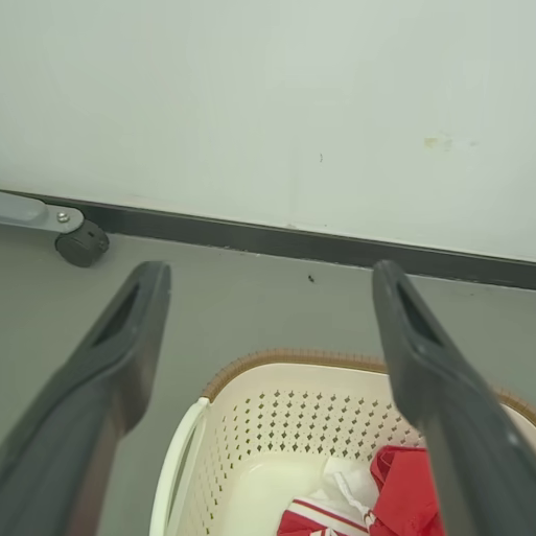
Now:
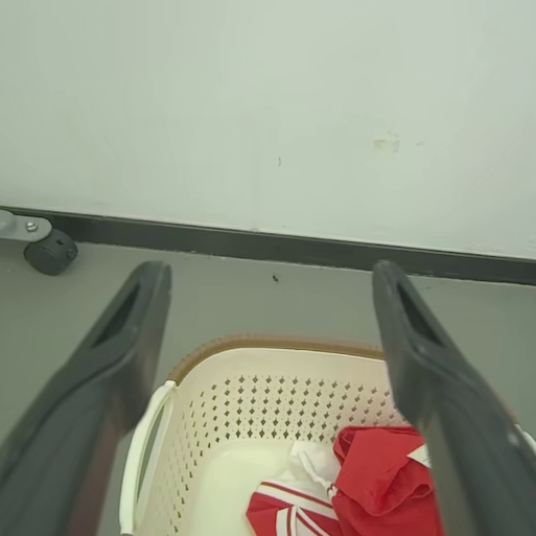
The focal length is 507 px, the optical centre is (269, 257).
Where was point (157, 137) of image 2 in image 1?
[194, 129]
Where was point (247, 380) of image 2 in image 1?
[282, 395]
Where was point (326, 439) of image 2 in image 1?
[362, 457]
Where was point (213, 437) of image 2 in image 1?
[244, 449]
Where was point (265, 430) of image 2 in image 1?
[299, 444]
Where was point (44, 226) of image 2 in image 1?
[76, 216]
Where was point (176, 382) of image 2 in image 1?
[209, 399]
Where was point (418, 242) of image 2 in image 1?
[464, 247]
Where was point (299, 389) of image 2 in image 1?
[337, 406]
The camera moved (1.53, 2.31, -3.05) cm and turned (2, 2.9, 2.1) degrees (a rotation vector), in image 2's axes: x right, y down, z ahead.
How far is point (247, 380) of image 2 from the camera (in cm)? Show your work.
In image 1: (282, 395)
Lens distortion: small
Corrected for the turn = (282, 395) rotated by (-2, -2.9, -2.1) degrees = (262, 414)
Disparity in y = 414 - 380 = 34 px
Pixels from centre = 414 - 257 = 157 px
Depth = (focal length * move down - pixels from centre * move ahead) / disparity = (507 * 2.31 - 157 * (-3.05)) / 34 = (1171.17 - (-478.85)) / 34 = 1650.02 / 34 = 48.5 cm
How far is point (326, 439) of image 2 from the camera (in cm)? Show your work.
In image 1: (362, 457)
Lens distortion: small
Corrected for the turn = (362, 457) rotated by (-2, -2.9, -2.1) degrees = (344, 473)
Disparity in y = 473 - 439 = 34 px
Pixels from centre = 473 - 257 = 216 px
Depth = (focal length * move down - pixels from centre * move ahead) / disparity = (507 * 2.31 - 216 * (-3.05)) / 34 = (1171.17 - (-658.8)) / 34 = 1829.97 / 34 = 53.8 cm
